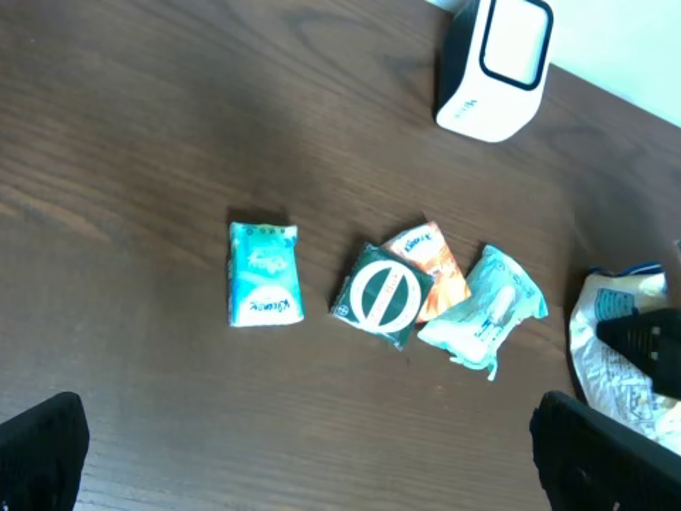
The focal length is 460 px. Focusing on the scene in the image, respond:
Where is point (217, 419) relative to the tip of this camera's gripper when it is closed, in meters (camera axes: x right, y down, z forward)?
(-0.080, 0.084, 0.230)

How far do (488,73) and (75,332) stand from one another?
0.401 m

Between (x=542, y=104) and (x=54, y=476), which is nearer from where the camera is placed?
(x=54, y=476)

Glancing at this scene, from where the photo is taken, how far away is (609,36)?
52.8 centimetres

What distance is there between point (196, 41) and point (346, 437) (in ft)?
1.149

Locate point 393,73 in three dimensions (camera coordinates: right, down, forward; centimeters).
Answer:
(5.2, -18.2, 46.5)

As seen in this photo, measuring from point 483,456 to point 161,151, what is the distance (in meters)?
0.374

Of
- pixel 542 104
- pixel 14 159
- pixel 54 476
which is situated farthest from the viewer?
pixel 542 104

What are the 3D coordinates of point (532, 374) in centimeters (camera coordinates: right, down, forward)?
(18.3, 11.3, 45.3)

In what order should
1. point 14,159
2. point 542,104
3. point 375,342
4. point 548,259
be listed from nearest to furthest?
point 14,159 < point 375,342 < point 548,259 < point 542,104

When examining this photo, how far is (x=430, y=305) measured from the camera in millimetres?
386

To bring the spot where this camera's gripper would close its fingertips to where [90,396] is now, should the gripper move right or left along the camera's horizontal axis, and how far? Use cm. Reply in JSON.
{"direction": "left", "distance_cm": 15.9}

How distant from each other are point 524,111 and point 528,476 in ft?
1.104

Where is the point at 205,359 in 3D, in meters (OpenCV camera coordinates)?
(-0.099, 0.076, 0.331)

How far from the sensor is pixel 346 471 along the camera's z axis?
1.169ft

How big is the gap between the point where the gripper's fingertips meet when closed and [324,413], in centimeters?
27.9

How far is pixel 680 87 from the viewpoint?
591mm

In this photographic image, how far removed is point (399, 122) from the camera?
1.489ft

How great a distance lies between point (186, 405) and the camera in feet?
1.044

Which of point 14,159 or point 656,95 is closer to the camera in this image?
point 14,159

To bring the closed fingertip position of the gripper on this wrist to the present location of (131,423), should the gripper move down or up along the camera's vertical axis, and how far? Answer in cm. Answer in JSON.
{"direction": "down", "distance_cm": 8.0}

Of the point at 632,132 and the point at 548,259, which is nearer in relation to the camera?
the point at 548,259

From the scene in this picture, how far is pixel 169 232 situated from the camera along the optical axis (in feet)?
1.114

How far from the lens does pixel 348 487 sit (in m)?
0.354

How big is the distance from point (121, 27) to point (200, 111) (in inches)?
3.62

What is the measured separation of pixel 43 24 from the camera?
1.095 feet

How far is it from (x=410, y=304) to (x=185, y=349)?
0.570ft
